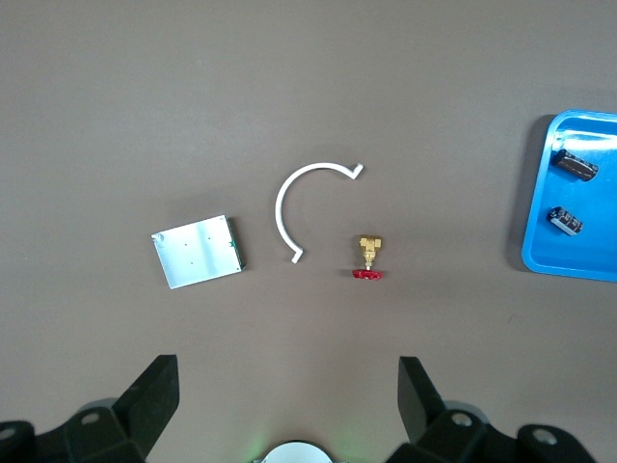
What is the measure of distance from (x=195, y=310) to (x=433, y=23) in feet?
2.068

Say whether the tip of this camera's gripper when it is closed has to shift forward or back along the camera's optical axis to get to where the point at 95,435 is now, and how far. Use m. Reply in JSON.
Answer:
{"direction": "back", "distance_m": 0.068}

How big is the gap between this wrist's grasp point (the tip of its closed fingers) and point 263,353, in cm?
55.5

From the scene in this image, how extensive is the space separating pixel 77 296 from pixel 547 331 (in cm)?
85.9

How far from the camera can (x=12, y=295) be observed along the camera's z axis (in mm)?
685

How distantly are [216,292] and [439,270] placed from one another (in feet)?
1.308

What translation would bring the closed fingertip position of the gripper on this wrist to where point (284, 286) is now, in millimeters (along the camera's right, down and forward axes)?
(-37, 29, 505)

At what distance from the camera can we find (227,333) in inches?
27.03

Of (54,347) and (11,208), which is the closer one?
(11,208)

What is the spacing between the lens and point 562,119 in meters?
0.577

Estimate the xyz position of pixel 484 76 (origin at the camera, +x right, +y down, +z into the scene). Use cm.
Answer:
(28.1, -25.8, 60.2)

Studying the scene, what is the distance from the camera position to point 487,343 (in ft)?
2.220

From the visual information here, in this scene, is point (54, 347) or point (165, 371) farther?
point (54, 347)

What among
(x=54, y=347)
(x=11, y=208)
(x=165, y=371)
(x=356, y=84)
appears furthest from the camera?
(x=54, y=347)

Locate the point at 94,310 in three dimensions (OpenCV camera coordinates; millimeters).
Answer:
(-400, 138, 685)

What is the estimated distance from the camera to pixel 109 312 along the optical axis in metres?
0.685

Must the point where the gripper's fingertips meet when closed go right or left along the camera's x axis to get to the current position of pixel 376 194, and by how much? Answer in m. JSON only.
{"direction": "right", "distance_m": 0.121}

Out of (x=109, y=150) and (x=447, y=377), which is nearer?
(x=109, y=150)

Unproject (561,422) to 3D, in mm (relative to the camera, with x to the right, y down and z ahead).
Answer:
(471, 351, 698)

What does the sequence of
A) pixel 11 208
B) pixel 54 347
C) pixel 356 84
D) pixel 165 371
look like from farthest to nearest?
1. pixel 54 347
2. pixel 11 208
3. pixel 356 84
4. pixel 165 371

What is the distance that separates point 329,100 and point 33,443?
0.594 metres

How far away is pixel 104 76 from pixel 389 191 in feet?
1.689

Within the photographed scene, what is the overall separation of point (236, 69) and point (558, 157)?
0.543m

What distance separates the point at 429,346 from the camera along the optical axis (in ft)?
2.232

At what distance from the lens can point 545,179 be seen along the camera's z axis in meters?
0.622

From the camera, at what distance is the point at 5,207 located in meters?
0.658

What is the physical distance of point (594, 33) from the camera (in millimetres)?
586
